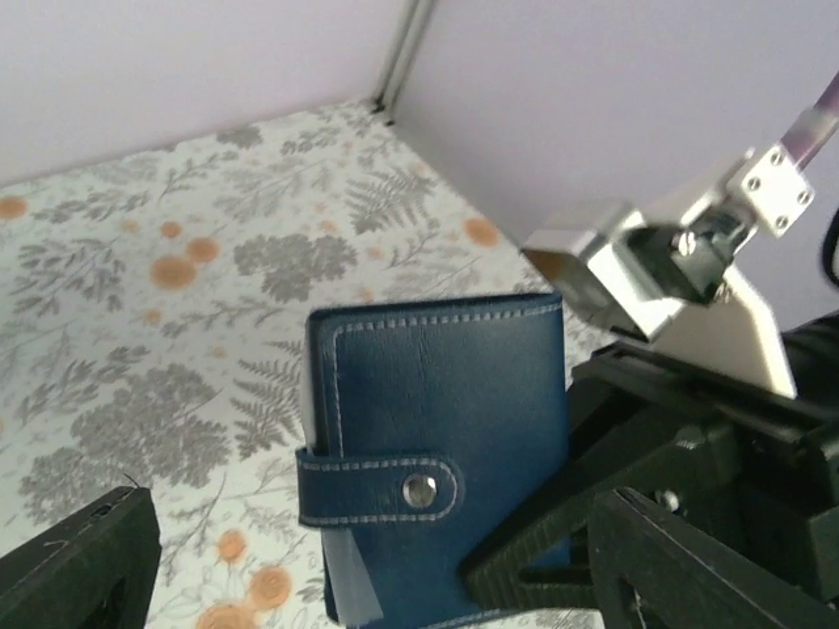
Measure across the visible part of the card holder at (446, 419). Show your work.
Real size ≈ 8.2 cm
Edge pixels: (296, 466), (564, 458)
Apparent size = sqrt((564 - 296)^2 + (466 - 458)^2) = 268 px
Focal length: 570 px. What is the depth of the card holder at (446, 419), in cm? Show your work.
Distance = focal length * real size / apparent size = 570 * 8.2 / 268 = 17.4 cm
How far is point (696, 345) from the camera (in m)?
0.185
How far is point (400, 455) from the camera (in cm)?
16.5
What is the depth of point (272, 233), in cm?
59.2
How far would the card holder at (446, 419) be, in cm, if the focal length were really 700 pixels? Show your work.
Distance = focal length * real size / apparent size = 700 * 8.2 / 268 = 21.4 cm
